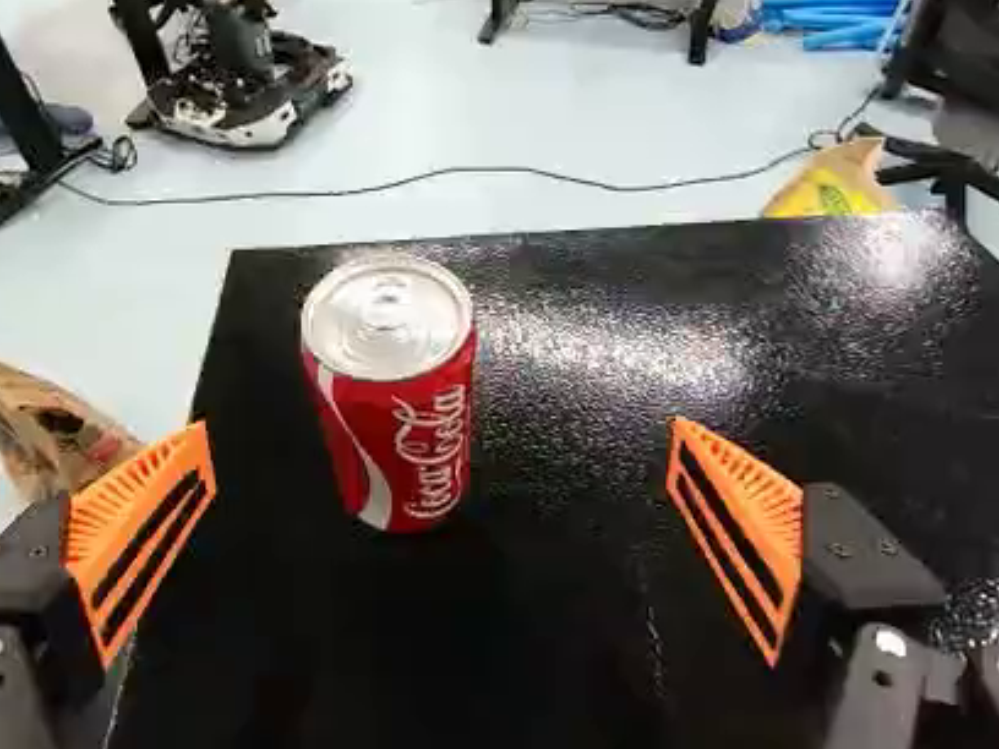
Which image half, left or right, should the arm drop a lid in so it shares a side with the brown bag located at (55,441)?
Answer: left
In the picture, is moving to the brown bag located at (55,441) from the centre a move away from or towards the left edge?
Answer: towards
